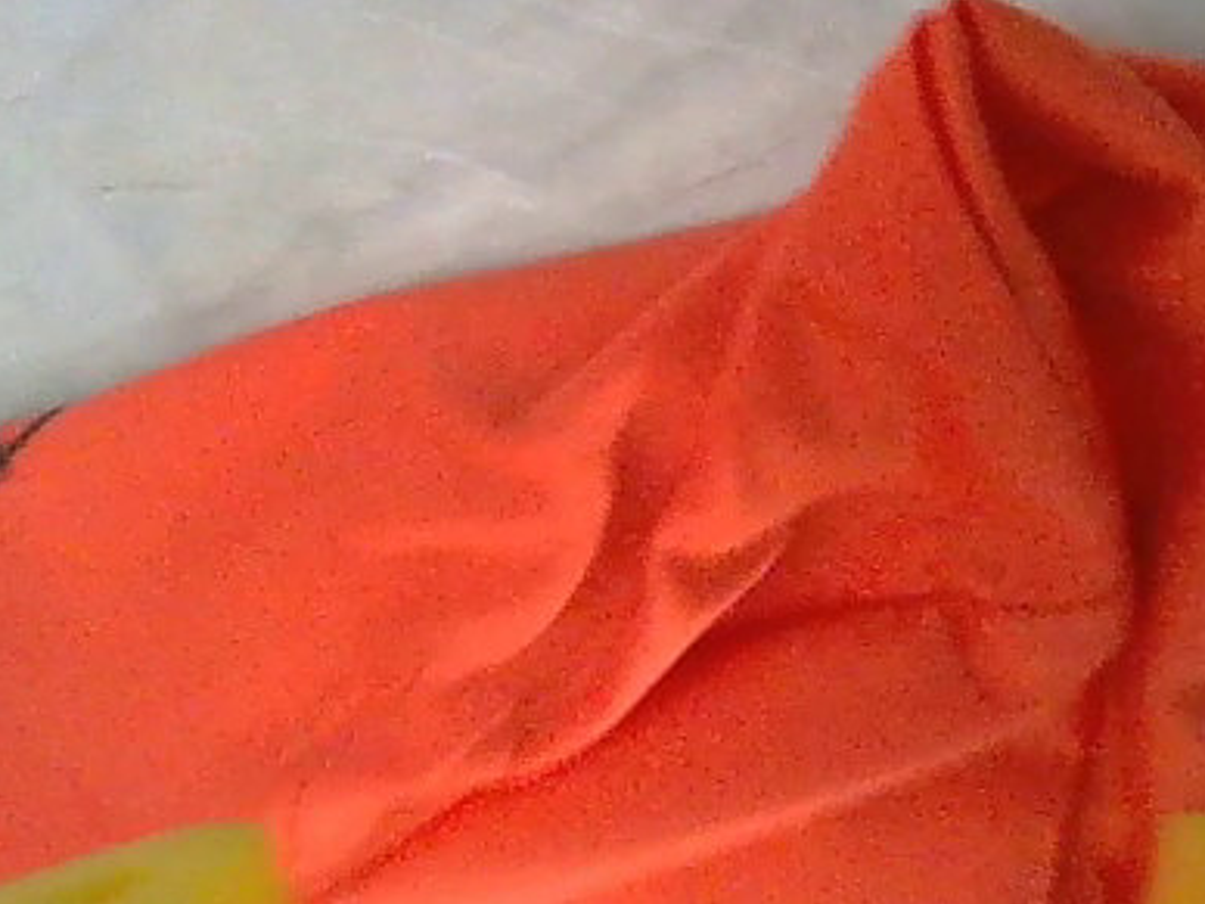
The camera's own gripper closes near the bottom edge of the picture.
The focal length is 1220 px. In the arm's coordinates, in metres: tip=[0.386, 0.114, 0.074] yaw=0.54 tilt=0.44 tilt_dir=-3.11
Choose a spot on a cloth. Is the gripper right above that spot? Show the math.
Cloth: pixel (715, 638)
Spot straight below the gripper: (882, 633)
Offset right in the picture ≈ -0.020 m
Offset up in the picture ≈ -0.003 m
Picture right, in the arm's axes = (cos(yaw), sin(yaw)) = (cos(0.54), sin(0.54)) = (0.858, 0.514)
Picture up, in the arm's axes = (-sin(yaw), cos(yaw)) = (-0.514, 0.858)
Move = offset right × picture right + offset up × picture up = -0.020 × (0.858, 0.514) + (-0.003) × (-0.514, 0.858) = (-0.016, -0.013) m
Goal = tip + move = (0.386, 0.114) + (-0.016, -0.013) = (0.370, 0.101) m
Distance to move = √((-0.016)² + (-0.013)²) = 0.021 m
Lined up (within 0.02 m)? 0.021 ≥ 0.02, so no
